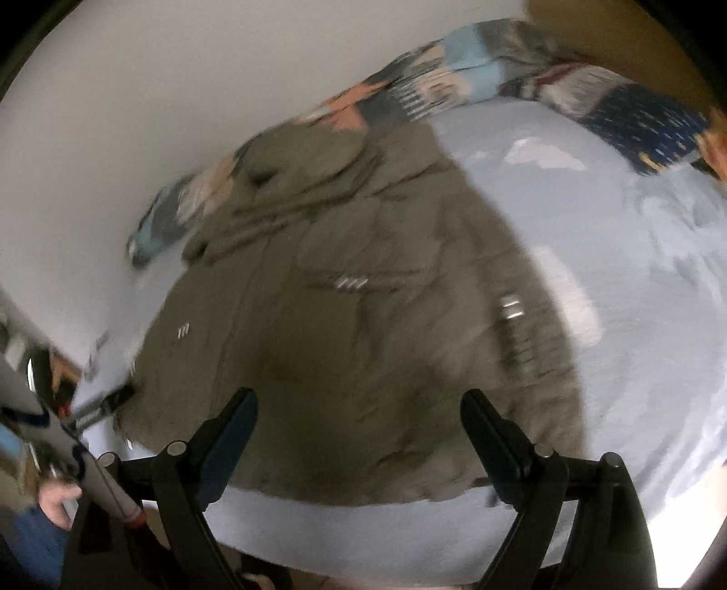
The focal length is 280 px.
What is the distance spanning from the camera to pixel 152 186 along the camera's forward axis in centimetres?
101.0

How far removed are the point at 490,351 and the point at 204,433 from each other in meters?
0.149

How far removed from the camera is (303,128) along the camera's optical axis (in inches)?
14.54

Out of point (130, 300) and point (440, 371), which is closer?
point (440, 371)

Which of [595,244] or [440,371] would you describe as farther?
[595,244]

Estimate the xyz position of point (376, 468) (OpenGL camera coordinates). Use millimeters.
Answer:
(11, -90, -144)

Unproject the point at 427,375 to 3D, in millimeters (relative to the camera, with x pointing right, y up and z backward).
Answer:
(40, -36, -158)

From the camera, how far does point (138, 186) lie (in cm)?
92.3

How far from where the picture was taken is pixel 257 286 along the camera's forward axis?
294 millimetres

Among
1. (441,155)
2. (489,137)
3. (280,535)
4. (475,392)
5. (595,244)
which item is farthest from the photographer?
(489,137)

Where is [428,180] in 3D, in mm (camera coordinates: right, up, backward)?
(82, 154, -292)

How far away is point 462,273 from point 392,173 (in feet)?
0.711

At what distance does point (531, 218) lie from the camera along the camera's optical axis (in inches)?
9.30

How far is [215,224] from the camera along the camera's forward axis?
0.412 meters

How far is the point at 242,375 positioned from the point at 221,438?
16.0cm

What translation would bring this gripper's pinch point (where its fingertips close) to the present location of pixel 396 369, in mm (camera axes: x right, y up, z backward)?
(22, 2, -38)

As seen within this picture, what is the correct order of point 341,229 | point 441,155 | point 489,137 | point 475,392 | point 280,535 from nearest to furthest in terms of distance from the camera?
point 475,392 → point 280,535 → point 341,229 → point 441,155 → point 489,137

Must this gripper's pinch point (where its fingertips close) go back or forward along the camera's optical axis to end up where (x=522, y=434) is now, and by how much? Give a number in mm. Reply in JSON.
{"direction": "back", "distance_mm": 57}

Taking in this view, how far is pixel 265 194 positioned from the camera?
35.5 cm

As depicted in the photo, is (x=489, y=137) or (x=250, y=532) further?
(x=489, y=137)

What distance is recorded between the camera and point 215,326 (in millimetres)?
281

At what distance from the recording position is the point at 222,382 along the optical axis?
22.7cm

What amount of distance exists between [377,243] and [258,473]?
0.705 ft

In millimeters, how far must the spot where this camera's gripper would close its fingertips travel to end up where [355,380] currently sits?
47

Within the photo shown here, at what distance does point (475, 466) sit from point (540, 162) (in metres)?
0.388

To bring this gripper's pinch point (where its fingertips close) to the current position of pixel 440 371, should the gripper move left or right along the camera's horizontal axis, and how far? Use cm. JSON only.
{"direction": "right", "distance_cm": 4.7}

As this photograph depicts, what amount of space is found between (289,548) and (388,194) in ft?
1.194
